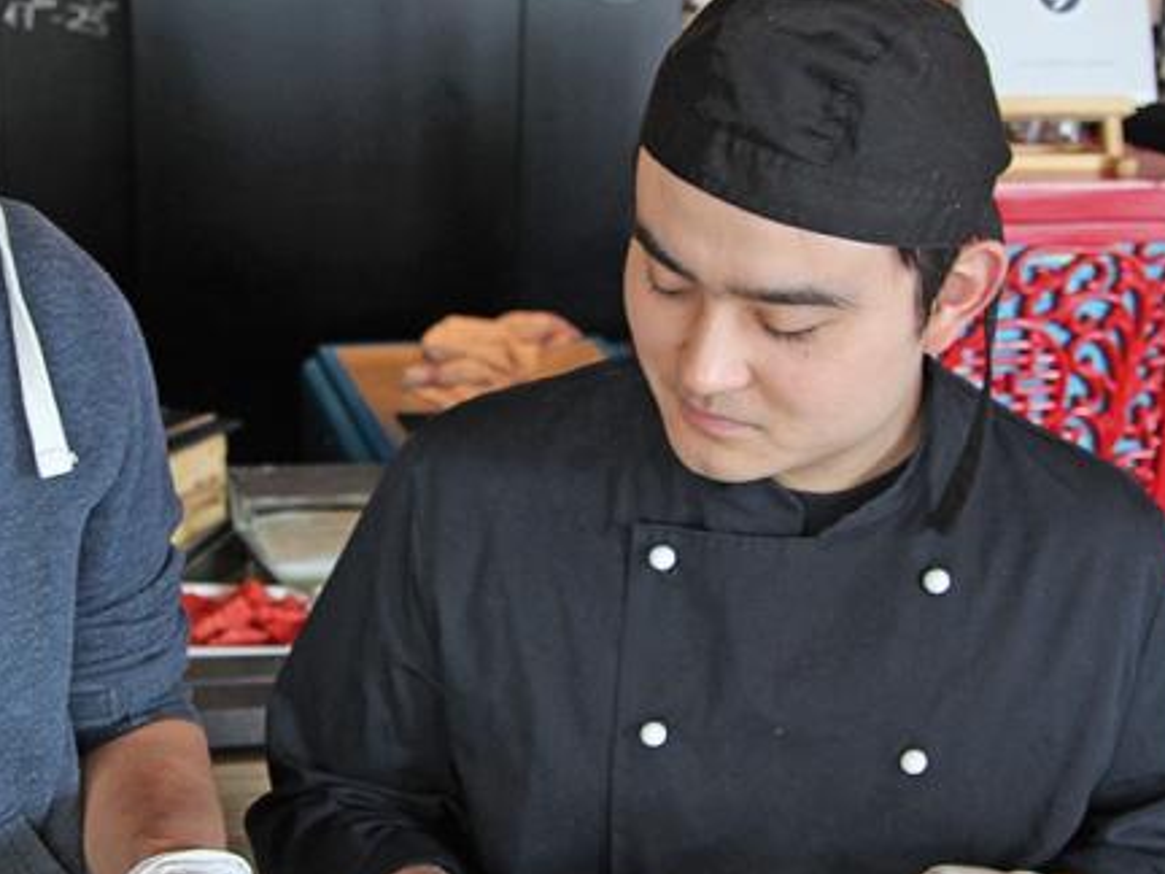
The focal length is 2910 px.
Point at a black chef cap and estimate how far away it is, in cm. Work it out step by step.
Location: (834, 109)
Edges: (667, 55), (1007, 157)
Span in pixels = sqrt((1007 - 667)**2 + (157 - 55)**2) = 355 px
Real span ~ 19.9 cm
Distance = focal length * real span / span in pixels = 2910 * 19.9 / 355 = 163.1 cm
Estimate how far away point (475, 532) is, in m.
1.786
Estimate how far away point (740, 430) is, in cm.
168.1
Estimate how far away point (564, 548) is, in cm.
178.1
